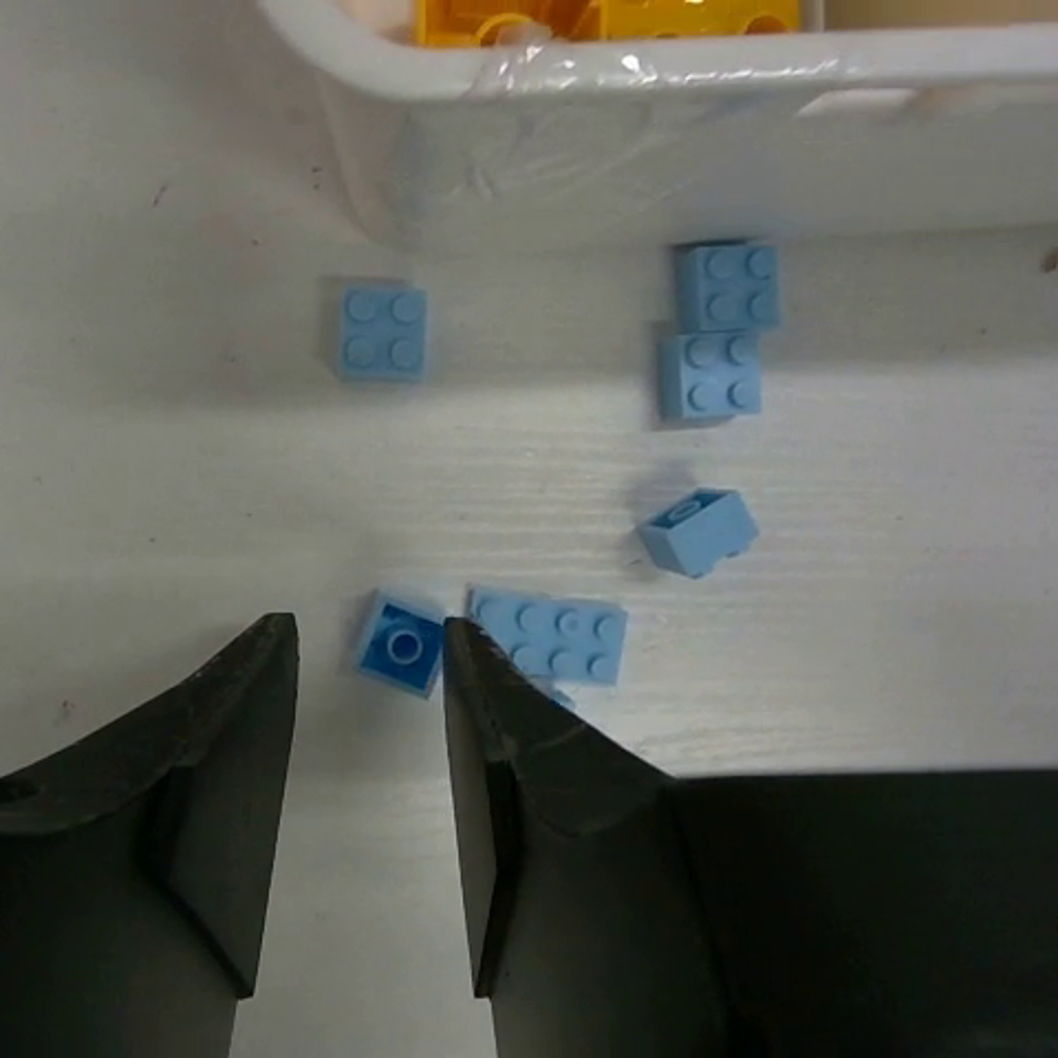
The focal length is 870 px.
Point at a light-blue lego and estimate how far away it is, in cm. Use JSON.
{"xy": [382, 318], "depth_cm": 15.7}
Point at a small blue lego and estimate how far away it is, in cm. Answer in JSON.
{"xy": [706, 527], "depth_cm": 15.9}
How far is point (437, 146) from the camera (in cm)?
9.0
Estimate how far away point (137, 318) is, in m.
0.16
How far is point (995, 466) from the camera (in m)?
0.18
